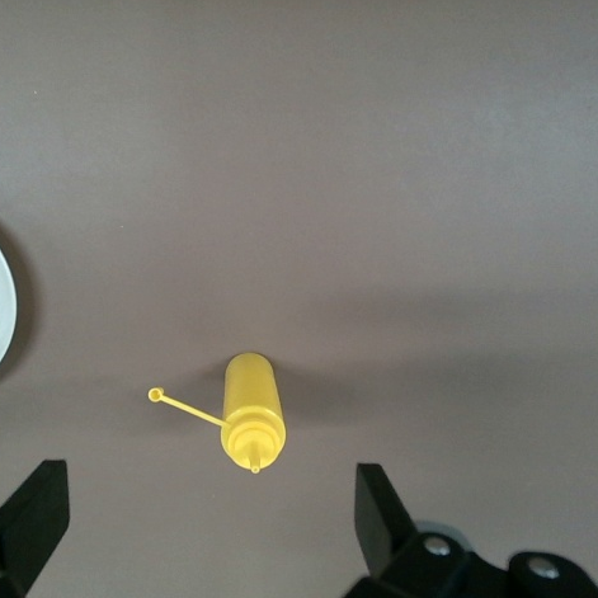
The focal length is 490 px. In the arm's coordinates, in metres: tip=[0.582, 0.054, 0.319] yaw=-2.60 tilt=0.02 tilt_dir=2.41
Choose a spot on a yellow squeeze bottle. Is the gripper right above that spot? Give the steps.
Yellow squeeze bottle: at (252, 436)
Where the gripper would land: (232, 311)
Error right in the image ≈ 0.015 m
Error up in the image ≈ -0.062 m
Image right, in the arm's axes = (cos(yaw), sin(yaw)) = (cos(-2.60), sin(-2.60)) = (-0.857, -0.516)
Image up, in the arm's axes = (-sin(yaw), cos(yaw)) = (0.516, -0.857)
Move = error right × image right + error up × image up = 0.015 × (-0.857, -0.516) + (-0.062) × (0.516, -0.857) = (-0.045, 0.045) m
Target = tip + move = (0.582, 0.054) + (-0.045, 0.045) = (0.537, 0.099) m
Distance to move = √((-0.045)² + 0.045²) = 0.064 m
Lined up (within 0.02 m)? 0.064 ≥ 0.02, so no
